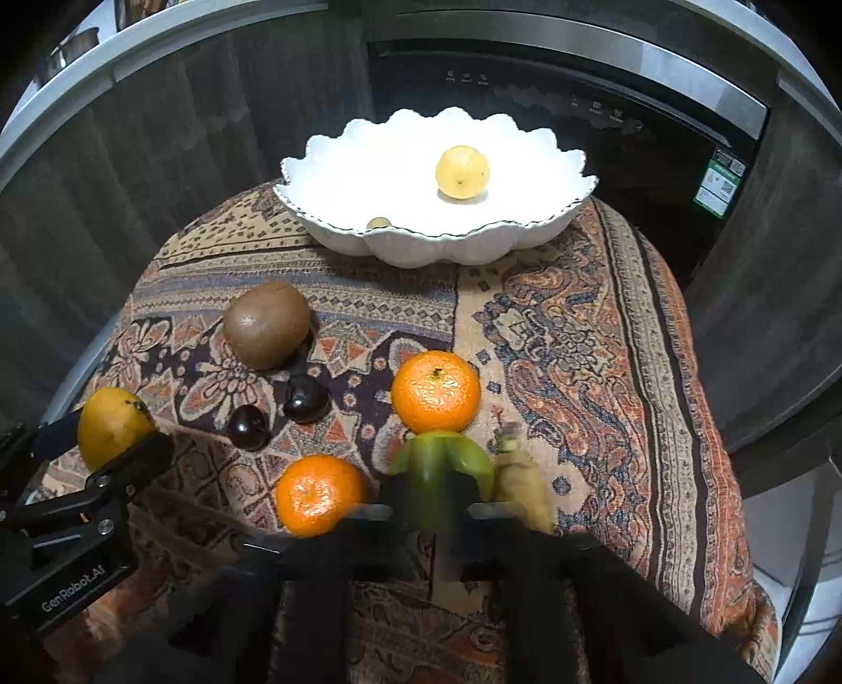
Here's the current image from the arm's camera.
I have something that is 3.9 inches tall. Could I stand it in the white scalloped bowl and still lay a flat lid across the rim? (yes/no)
no
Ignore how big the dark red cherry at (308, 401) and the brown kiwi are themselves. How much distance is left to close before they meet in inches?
about 0.7 inches
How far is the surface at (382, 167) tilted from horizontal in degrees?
about 28 degrees
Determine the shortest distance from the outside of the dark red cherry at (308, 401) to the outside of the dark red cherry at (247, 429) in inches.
about 0.6 inches
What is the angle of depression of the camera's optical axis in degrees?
about 54 degrees
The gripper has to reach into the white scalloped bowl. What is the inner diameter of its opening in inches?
about 10.7 inches
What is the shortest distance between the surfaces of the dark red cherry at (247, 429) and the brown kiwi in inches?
about 1.0 inches
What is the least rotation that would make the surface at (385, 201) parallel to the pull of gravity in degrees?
about 82 degrees
